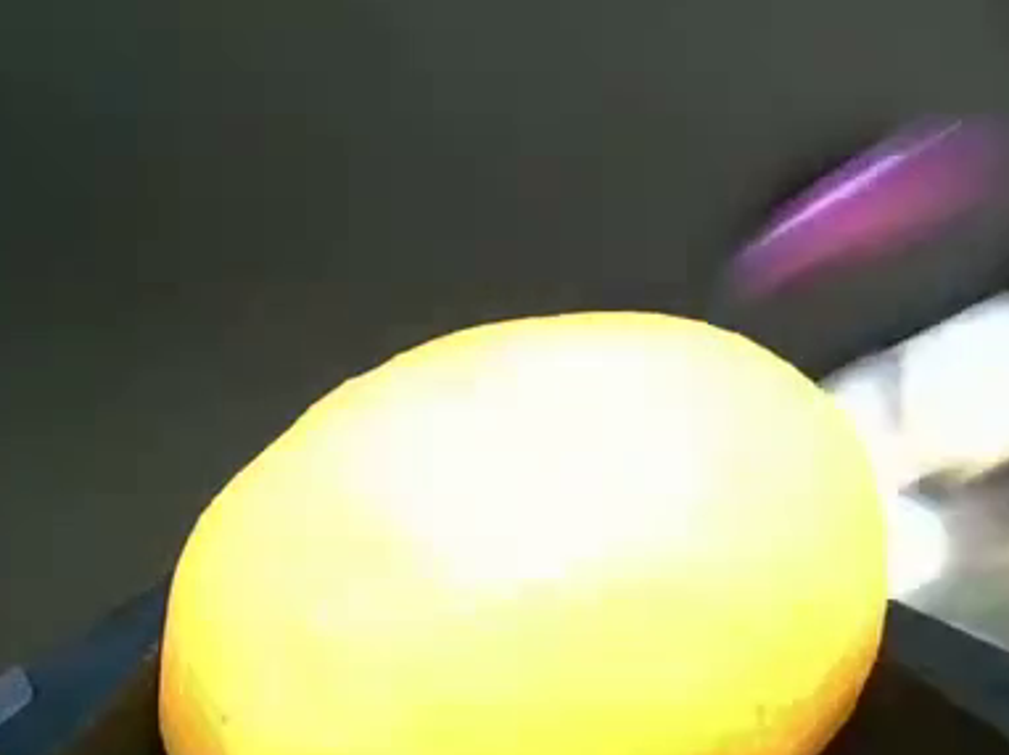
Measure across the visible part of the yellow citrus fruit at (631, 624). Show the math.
Physical span: about 6.4 cm
Edge pixels: (165, 624), (883, 624)
Span in the image = 883 - 165 = 718 px
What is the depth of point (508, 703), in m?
0.063
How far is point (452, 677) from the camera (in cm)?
6.3
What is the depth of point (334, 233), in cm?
19.1
